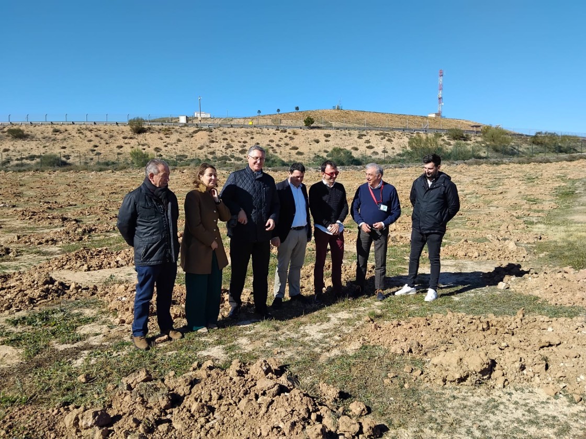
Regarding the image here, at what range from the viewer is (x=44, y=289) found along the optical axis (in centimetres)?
643

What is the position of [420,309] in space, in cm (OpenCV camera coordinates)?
(164, 115, 574)

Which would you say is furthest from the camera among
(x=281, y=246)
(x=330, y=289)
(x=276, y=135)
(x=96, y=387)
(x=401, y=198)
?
(x=276, y=135)

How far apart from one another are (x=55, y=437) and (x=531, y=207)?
14.9 m

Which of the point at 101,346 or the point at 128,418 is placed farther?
the point at 101,346

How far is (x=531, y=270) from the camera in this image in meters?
7.19

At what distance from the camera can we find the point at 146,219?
439 cm

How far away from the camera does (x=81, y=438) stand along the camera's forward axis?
3.07 meters

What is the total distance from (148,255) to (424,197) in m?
3.57

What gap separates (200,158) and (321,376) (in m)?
42.1

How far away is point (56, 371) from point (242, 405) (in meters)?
2.00

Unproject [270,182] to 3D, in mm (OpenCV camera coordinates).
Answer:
(-265, -430, 5207)

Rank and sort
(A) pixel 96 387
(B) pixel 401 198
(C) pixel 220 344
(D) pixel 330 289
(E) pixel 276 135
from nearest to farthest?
1. (A) pixel 96 387
2. (C) pixel 220 344
3. (D) pixel 330 289
4. (B) pixel 401 198
5. (E) pixel 276 135

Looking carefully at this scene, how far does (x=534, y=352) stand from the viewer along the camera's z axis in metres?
4.16

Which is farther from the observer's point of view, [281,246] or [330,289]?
[330,289]

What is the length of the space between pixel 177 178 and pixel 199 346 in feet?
73.4

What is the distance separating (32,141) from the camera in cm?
5153

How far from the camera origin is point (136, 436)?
9.98 feet

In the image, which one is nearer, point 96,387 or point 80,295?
point 96,387

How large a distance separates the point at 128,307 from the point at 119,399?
8.01 feet

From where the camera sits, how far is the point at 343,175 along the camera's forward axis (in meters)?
26.4

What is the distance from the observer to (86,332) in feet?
17.0

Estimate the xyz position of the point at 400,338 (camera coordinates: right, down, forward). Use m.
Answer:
(1.11, 1.23, 4.61)
